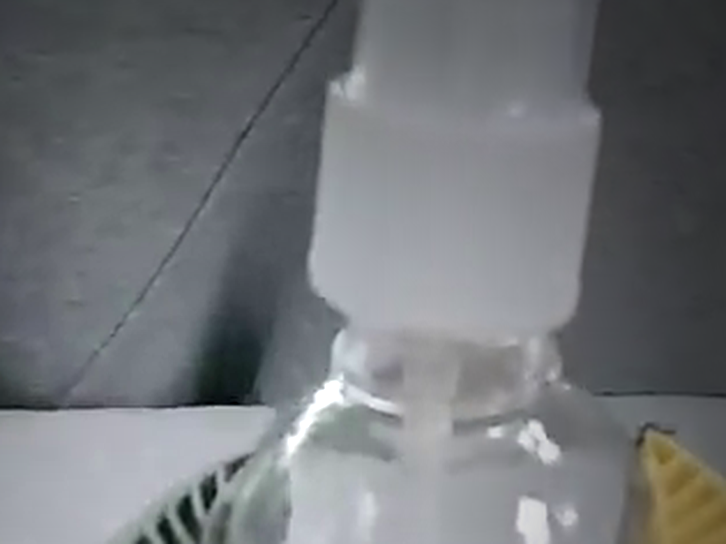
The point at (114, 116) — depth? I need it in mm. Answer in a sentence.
The camera is separated from the point at (114, 116) by 338 millimetres.
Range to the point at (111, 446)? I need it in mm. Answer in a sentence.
From the viewpoint of this photo, the point at (111, 446) is 359 millimetres away.
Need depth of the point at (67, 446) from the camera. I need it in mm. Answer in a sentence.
Looking through the camera, the point at (67, 446) is about 357 millimetres away.
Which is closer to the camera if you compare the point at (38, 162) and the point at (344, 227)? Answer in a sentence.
Of the point at (38, 162) and the point at (344, 227), the camera is closer to the point at (344, 227).
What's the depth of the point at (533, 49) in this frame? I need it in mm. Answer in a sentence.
Along the camera's viewing axis, the point at (533, 49) is 81 millimetres out.
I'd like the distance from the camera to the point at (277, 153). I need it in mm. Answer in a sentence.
The depth of the point at (277, 153) is 345 millimetres.
